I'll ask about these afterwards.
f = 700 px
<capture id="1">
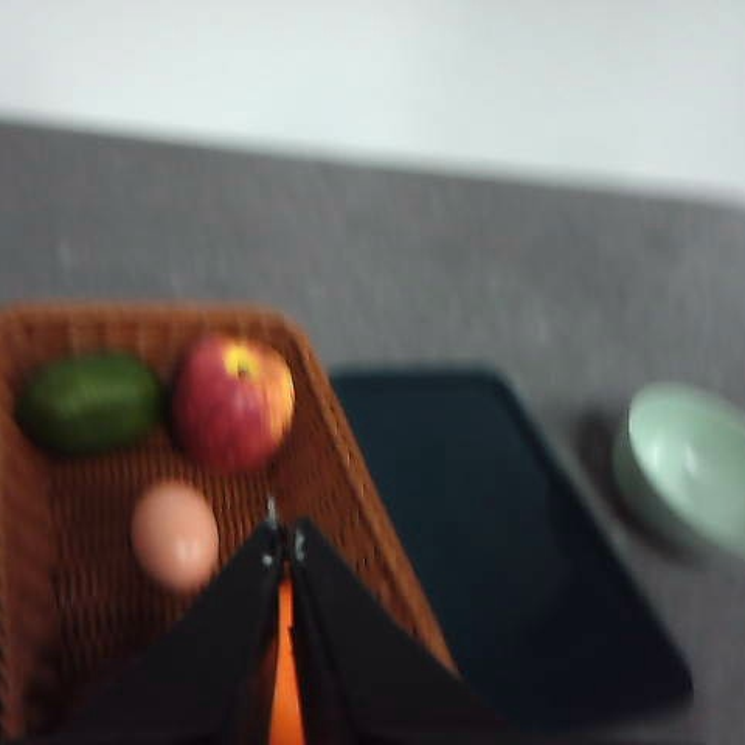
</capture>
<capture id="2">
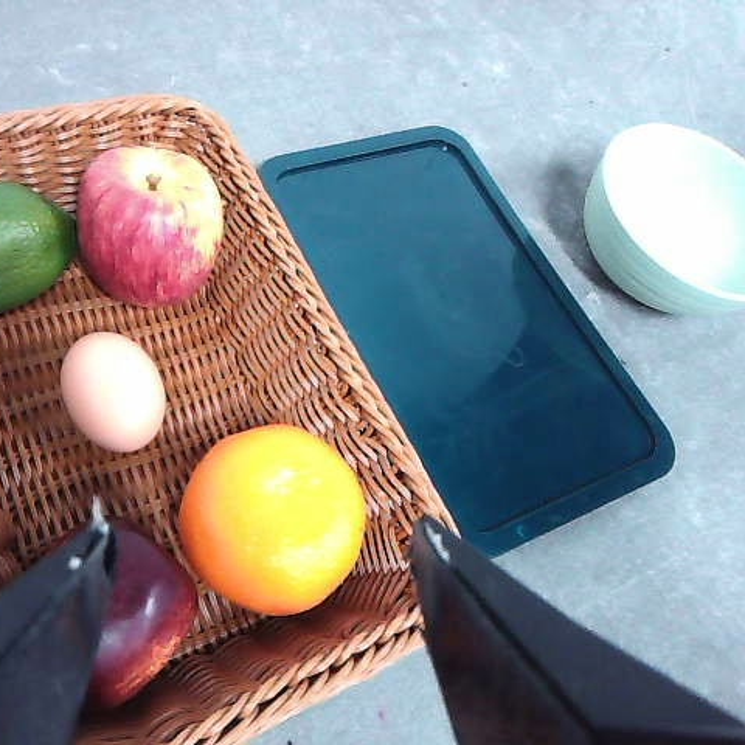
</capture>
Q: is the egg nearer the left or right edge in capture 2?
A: left
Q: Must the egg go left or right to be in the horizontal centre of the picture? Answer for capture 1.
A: right
